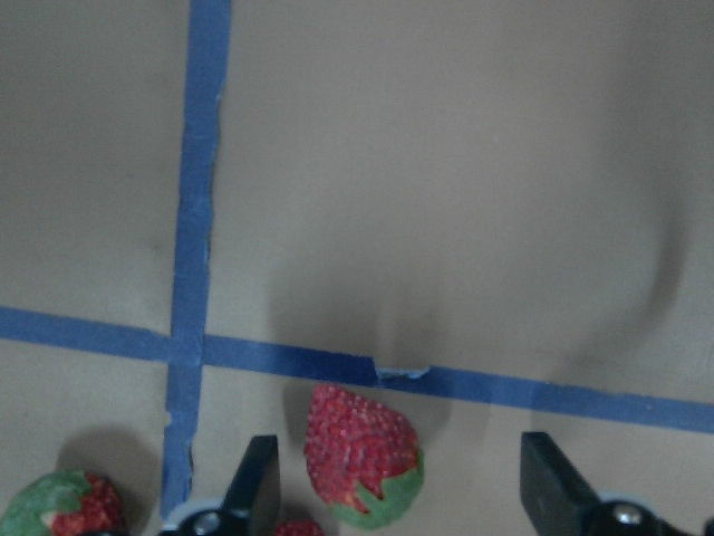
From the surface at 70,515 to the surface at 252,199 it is 10 cm.
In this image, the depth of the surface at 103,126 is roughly 13 cm.
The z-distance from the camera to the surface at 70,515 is 14 cm.
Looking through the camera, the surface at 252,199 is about 14 cm away.
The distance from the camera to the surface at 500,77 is 13 cm.
